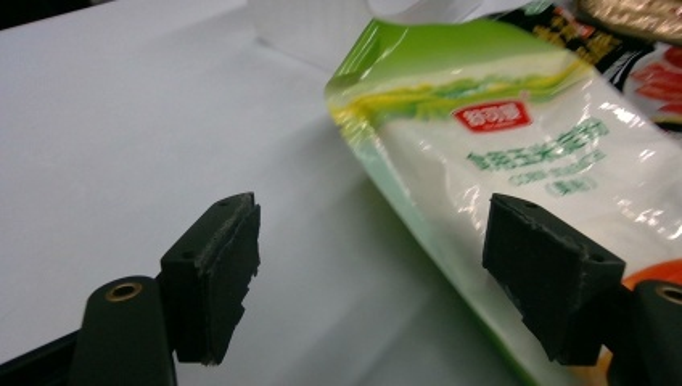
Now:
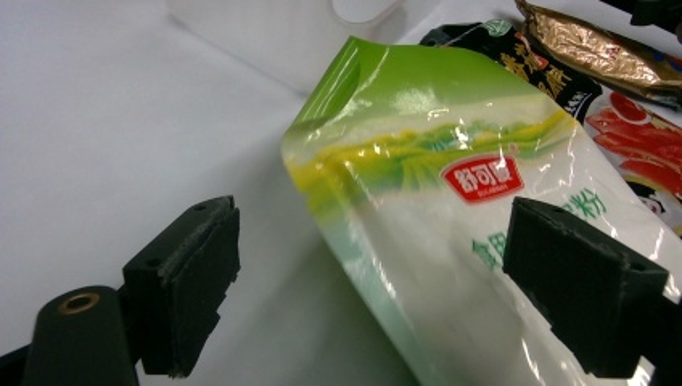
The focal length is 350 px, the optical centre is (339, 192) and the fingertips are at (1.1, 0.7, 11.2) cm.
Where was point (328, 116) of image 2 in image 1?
[359, 74]
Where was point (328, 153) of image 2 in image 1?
[358, 99]
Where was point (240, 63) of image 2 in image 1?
[308, 65]
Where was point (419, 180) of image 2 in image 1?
[430, 116]
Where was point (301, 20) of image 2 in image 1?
[348, 20]
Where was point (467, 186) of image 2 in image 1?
[474, 122]
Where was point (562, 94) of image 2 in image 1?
[608, 55]
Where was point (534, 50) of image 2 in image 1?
[580, 21]
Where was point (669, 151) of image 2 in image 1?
out of view
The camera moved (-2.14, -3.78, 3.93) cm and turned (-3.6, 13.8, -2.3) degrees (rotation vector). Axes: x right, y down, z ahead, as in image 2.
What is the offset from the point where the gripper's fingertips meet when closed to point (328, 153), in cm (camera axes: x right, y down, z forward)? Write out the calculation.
Same point in image 1: (358, 99)
Lens distortion: small
Corrected for the turn = (358, 99) rotated by (3.6, -13.8, 2.3) degrees = (277, 72)
Parallax in y = 72 - 153 = -81 px
Pixels from centre = 72 - 192 = -120 px
Depth = (focal length * move down - pixels from centre * move ahead) / parallax = (350 * (-3.78) - (-120) * 3.93) / (-81) = (-1323 - (-471.6)) / (-81) = -851.4 / (-81) = 10.5 cm
Right of the camera = (x - centre x) * depth / focal length = (328 - 339) * 10.5 / 350 = -0.3 cm
Down from the camera = (y - centre y) * depth / focal length = (153 - 192) * 10.5 / 350 = -1.2 cm
Offset = (right, down, depth) - fingertips = (-0.3, -1.2, 10.5) - (1.1, 0.7, 11.2) = (-1.4, -1.9, -0.7) cm
Would the fingertips close on that exact spot? no
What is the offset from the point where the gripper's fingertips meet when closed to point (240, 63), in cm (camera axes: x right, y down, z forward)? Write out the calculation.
Same point in image 1: (308, 65)
Lens distortion: small
Corrected for the turn = (308, 65) rotated by (3.6, -13.8, 2.3) degrees = (224, 29)
Parallax in y = 29 - 63 = -34 px
Pixels from centre = 29 - 192 = -163 px
Depth = (focal length * move down - pixels from centre * move ahead) / parallax = (350 * (-3.78) - (-163) * 3.93) / (-34) = (-1323 - (-640.59)) / (-34) = -682.41 / (-34) = 20.1 cm
Right of the camera = (x - centre x) * depth / focal length = (240 - 339) * 20.1 / 350 = -5.7 cm
Down from the camera = (y - centre y) * depth / focal length = (63 - 192) * 20.1 / 350 = -7.4 cm
Offset = (right, down, depth) - fingertips = (-5.7, -7.4, 20.1) - (1.1, 0.7, 11.2) = (-6.8, -8.1, 8.9) cm
Would the fingertips close on that exact spot? no
